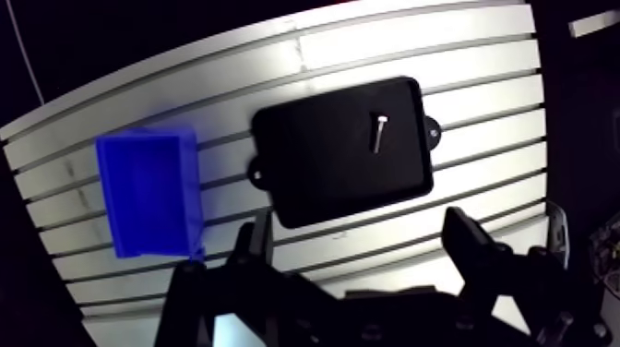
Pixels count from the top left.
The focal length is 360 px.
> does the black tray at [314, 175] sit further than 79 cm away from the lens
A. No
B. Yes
A
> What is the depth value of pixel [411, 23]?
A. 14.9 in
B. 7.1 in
A
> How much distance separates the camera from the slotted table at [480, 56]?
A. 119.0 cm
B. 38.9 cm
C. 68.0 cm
B
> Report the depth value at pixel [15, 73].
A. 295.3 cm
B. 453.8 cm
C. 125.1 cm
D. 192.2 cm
C
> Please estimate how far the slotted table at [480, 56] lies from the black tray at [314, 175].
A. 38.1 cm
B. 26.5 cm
B
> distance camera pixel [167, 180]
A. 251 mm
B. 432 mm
B
